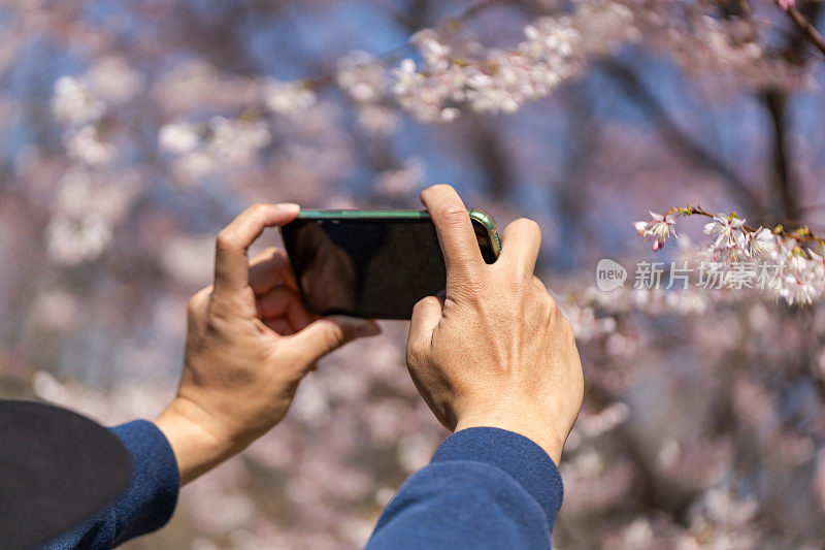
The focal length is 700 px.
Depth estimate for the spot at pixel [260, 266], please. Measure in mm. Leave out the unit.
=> 499
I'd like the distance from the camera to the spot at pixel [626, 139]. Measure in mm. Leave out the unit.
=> 693
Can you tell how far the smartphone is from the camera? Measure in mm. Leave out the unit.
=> 466
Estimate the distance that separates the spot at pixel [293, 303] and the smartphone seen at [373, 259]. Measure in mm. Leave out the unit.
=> 89
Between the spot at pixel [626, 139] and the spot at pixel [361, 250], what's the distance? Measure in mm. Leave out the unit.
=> 355
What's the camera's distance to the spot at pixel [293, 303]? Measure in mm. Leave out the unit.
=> 521
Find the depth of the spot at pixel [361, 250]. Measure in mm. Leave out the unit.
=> 465
